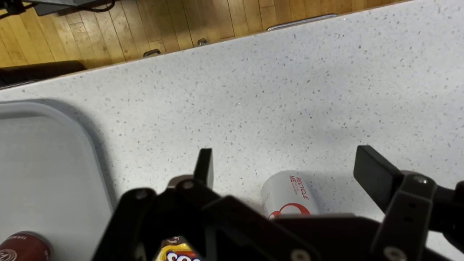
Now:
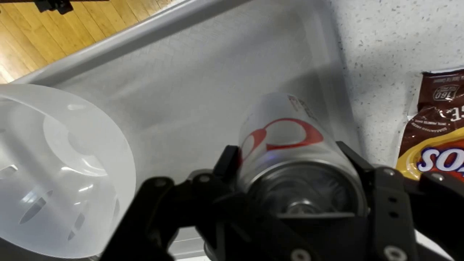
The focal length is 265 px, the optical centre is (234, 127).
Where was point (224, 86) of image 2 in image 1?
[14, 172]
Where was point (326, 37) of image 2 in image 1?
[94, 159]
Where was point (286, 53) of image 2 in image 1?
[68, 160]
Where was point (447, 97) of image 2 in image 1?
hidden
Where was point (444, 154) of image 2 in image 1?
[180, 258]
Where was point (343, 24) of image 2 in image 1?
[113, 150]
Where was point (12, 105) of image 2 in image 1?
out of view
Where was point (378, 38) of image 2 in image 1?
[139, 166]
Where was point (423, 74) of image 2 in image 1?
hidden
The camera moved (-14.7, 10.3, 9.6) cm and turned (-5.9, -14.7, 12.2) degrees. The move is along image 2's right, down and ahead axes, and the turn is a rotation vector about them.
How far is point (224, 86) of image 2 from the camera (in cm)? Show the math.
In image 1: (14, 172)
Lens distortion: small
Corrected for the turn = (14, 172) rotated by (5.9, 14.7, -12.2) degrees = (121, 171)
Disparity in x = 121 - 224 = -103 px
Pixels from centre = 121 - 234 = -113 px
Depth = (focal length * move right - pixels from centre * move ahead) / disparity = (265 * (-14.7) - (-113) * 9.6) / (-103) = (-3895.5 - (-1084.8)) / (-103) = -2810.7 / (-103) = 27.3 cm
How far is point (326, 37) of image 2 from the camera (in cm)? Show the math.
In image 1: (94, 159)
Lens distortion: small
Corrected for the turn = (94, 159) rotated by (5.9, 14.7, -12.2) degrees = (179, 149)
Disparity in x = 179 - 326 = -147 px
Pixels from centre = 179 - 234 = -55 px
Depth = (focal length * move right - pixels from centre * move ahead) / disparity = (265 * (-14.7) - (-55) * 9.6) / (-147) = (-3895.5 - (-528)) / (-147) = -3367.5 / (-147) = 22.9 cm
